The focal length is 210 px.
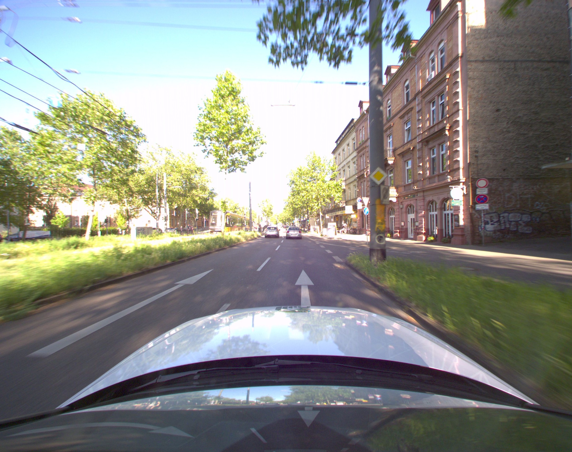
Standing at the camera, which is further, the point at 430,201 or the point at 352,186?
the point at 352,186

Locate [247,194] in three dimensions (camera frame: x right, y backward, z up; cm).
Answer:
(-612, -3053, 422)

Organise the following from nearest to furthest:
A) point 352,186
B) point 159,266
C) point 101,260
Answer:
point 101,260 → point 159,266 → point 352,186

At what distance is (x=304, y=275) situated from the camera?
6.57m

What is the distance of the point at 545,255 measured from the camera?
912 cm

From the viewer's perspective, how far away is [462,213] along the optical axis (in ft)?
46.4

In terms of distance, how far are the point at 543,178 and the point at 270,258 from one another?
18393mm

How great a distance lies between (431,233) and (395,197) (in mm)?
5325

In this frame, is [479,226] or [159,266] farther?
[479,226]

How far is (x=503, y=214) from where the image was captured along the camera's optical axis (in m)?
13.8

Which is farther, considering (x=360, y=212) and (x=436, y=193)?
(x=360, y=212)

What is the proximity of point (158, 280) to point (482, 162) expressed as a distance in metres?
18.6

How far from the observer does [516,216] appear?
1383 cm

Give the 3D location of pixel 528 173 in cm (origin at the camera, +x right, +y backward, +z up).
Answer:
(1549, -1389, 328)

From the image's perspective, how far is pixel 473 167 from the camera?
13714 millimetres

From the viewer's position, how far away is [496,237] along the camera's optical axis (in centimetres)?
1378

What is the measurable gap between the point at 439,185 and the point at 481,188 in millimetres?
2766

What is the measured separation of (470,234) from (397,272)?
12.2m

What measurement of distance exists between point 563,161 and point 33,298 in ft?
52.3

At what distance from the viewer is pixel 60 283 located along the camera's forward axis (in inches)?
171

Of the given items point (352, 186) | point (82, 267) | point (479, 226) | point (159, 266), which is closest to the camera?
point (82, 267)

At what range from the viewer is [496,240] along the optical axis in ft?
45.2

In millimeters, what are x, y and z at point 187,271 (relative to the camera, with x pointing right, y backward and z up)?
(-3429, -7127, -1532)
